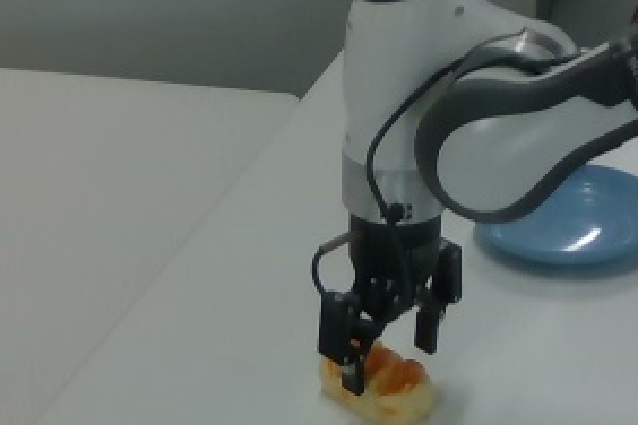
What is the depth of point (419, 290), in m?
1.15
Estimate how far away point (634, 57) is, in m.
0.87
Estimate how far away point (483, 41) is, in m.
0.99
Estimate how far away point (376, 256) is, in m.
1.10
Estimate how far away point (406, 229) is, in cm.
108.5
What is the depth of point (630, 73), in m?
0.88
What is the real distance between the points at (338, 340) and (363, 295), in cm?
4.2
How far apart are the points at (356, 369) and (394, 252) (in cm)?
11.8
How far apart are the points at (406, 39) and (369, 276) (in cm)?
20.7
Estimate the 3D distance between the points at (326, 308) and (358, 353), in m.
0.05
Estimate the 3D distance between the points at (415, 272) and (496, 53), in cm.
20.3
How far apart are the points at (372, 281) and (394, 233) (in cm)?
5.2
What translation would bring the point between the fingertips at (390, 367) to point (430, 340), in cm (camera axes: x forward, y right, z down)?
0.8, 3.7, -2.4
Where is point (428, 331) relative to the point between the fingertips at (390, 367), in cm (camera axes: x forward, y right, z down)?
0.5, 3.4, -3.2
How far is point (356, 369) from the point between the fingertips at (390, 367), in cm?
5.7
